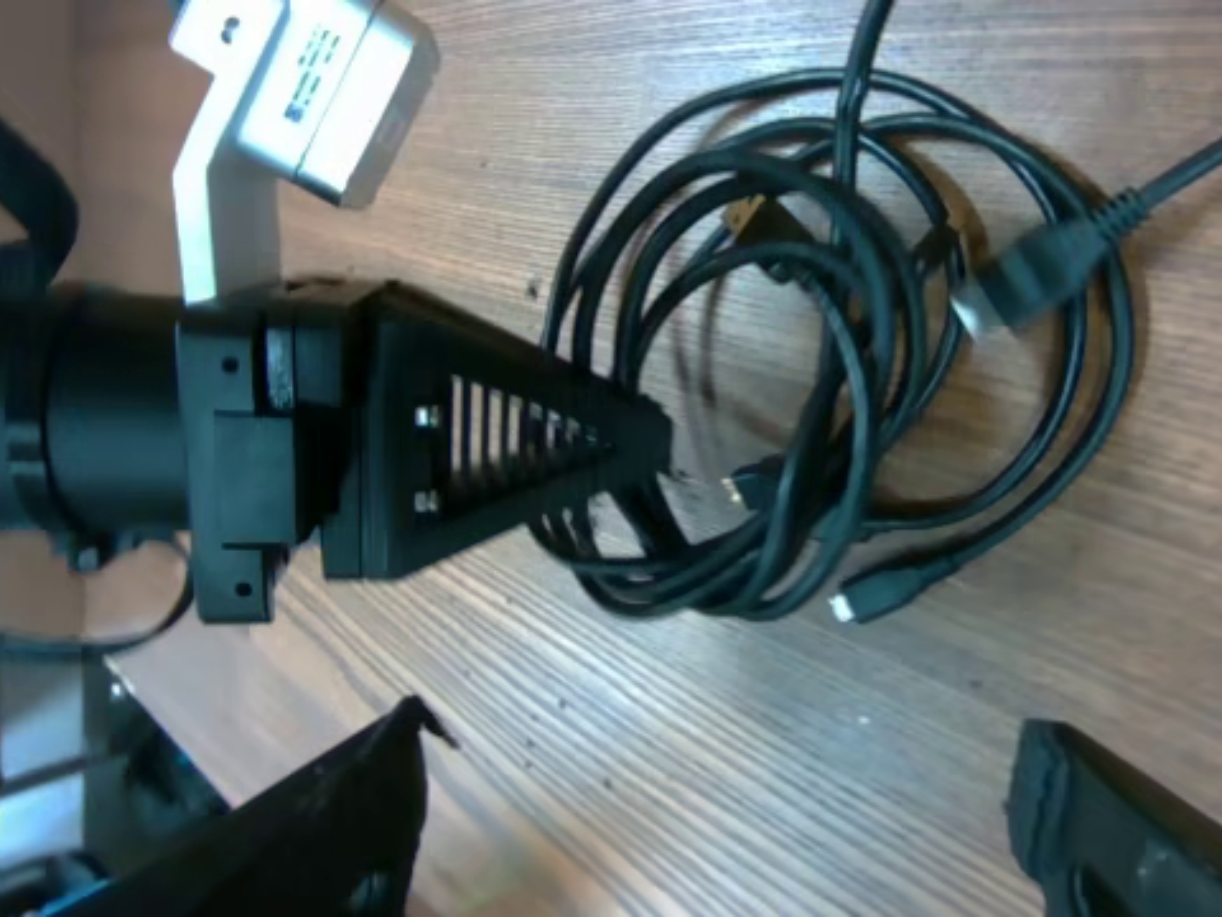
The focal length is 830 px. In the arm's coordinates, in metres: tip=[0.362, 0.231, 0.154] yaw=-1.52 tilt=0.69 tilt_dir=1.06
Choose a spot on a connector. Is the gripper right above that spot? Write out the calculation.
Connector: pixel (1029, 281)
Where the gripper would land: (1070, 543)
Offset right in the picture ≈ -0.008 m
Offset up in the picture ≈ 0.071 m
Picture right, in the arm's axes = (cos(yaw), sin(yaw)) = (cos(-1.52), sin(-1.52)) = (0.051, -0.999)
Picture up, in the arm's axes = (-sin(yaw), cos(yaw)) = (0.999, 0.051)
Move = offset right × picture right + offset up × picture up = -0.008 × (0.051, -0.999) + 0.071 × (0.999, 0.051) = (0.071, 0.012) m
New position = tip + move = (0.362, 0.231) + (0.071, 0.012) = (0.433, 0.243) m
Length of the move = √(0.071² + 0.012²) = 0.072 m
Lined up (within 0.02 m)? 0.072 ≥ 0.02, so no
